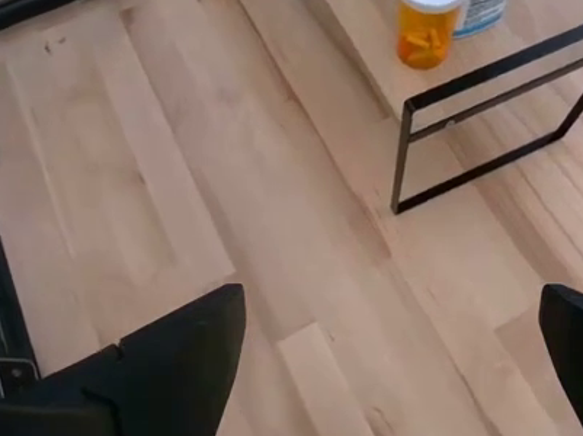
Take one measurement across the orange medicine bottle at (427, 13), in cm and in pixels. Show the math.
Physical span ≈ 3.9 cm
Edge pixels: (399, 13), (458, 13)
Span in the image = 458 − 399 = 59 px
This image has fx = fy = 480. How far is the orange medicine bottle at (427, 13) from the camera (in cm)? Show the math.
Depth = focal length × physical span / span in the image = 480 × 3.9 / 59 = 31.7 cm
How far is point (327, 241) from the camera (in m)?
0.465
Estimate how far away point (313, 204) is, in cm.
47.9
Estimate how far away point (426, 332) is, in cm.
43.3
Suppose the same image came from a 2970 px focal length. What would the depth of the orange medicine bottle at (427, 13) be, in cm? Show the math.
Depth = focal length × physical span / span in the image = 2970 × 3.9 / 59 = 196.3 cm
